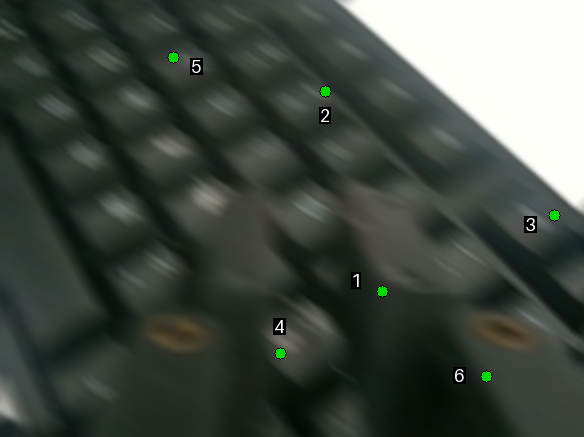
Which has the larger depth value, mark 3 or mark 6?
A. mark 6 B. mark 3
B
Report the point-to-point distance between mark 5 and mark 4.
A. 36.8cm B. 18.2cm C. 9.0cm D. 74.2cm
C
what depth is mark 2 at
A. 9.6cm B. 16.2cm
B
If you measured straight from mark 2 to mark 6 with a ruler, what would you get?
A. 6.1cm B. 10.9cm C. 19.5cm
B
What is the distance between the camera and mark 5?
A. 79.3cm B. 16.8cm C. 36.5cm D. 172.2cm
B
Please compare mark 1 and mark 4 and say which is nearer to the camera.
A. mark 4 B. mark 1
B
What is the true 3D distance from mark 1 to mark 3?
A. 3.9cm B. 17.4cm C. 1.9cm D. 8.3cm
D
